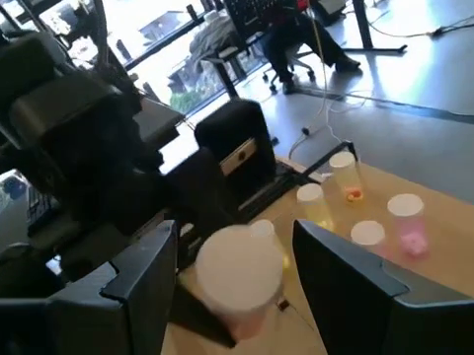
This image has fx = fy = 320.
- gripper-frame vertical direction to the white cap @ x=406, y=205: down
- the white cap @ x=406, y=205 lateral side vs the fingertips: right
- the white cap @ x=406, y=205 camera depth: 27.1cm
